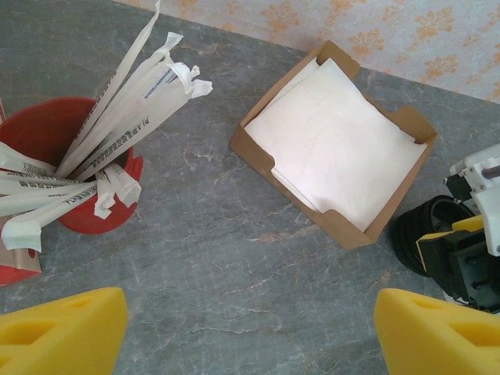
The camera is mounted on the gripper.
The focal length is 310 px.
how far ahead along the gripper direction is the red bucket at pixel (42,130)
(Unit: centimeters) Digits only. 18.7
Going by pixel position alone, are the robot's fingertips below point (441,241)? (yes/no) Yes
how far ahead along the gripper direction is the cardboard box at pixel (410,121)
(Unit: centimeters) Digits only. 37.5
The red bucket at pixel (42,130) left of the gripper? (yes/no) Yes
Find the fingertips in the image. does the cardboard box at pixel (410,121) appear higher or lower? Higher
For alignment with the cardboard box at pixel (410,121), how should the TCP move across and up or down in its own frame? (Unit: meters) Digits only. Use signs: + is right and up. 0.231, -0.034
